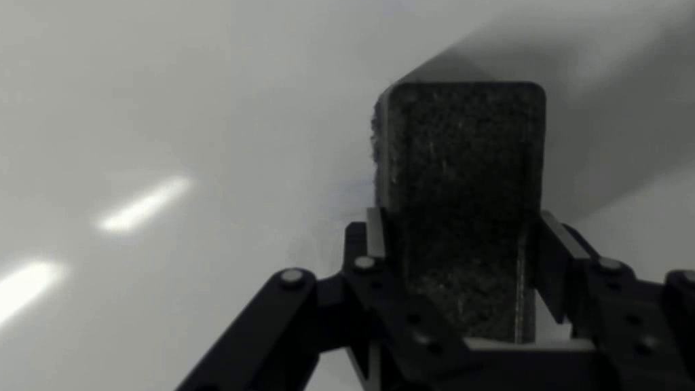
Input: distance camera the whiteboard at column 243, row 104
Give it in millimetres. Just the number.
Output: 184
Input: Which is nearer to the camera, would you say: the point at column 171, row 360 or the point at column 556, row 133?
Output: point at column 556, row 133
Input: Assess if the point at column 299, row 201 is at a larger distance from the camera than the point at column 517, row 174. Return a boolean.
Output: True
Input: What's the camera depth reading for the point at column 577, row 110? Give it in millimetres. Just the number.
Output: 181
